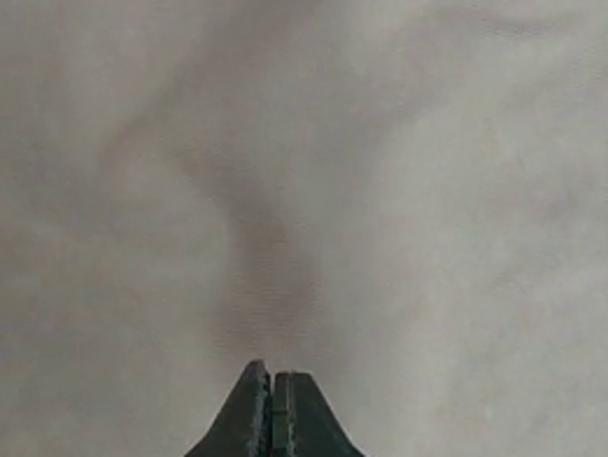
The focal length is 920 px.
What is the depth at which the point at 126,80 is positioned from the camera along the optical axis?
0.161 m

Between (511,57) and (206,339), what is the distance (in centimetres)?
7.5

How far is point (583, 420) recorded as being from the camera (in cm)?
17.8

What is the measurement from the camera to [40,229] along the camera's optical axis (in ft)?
0.549

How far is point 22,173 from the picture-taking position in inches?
6.48

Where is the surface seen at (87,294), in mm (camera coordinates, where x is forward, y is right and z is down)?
(170, -40, 13)

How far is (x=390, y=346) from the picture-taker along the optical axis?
17.3 cm

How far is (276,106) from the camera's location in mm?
161

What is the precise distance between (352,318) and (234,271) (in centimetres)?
2.4

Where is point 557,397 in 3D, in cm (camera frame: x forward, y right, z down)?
(17.7, 4.9, 3.3)

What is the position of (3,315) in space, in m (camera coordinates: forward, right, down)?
(0.172, -0.057, 0.017)

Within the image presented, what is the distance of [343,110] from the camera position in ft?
0.531

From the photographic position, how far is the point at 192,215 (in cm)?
16.6

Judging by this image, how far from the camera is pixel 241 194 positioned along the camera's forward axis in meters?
0.165

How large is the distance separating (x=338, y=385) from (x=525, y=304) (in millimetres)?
38

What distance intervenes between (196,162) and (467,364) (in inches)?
2.52

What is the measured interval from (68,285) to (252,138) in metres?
0.044

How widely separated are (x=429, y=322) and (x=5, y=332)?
80 millimetres
